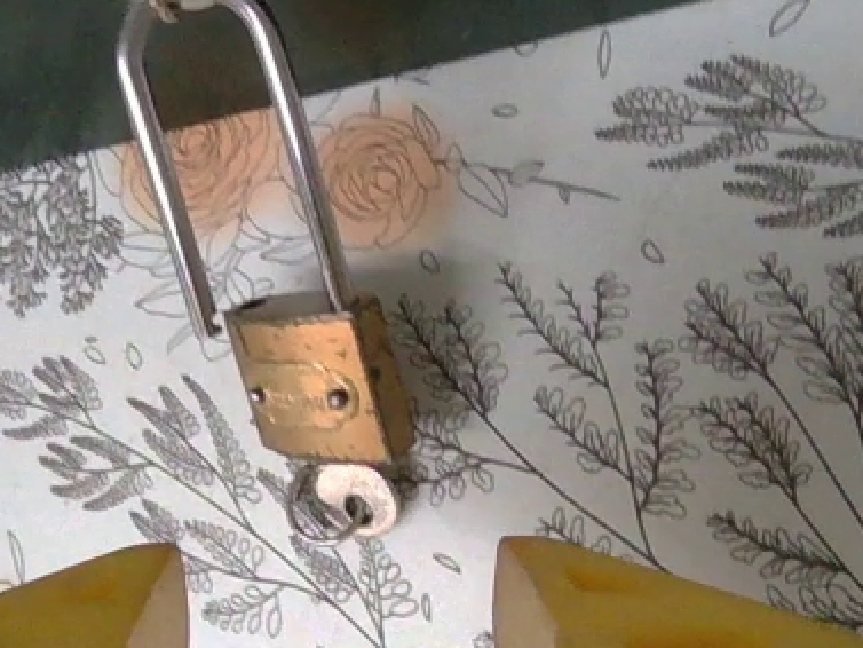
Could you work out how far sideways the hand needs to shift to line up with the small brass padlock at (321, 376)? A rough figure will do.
2 mm to the left.
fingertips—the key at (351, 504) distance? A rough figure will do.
63 mm.
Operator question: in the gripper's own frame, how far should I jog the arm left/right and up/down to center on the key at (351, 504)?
3 mm to the right / 35 mm down.
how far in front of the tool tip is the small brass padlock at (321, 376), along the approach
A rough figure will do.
48 mm.
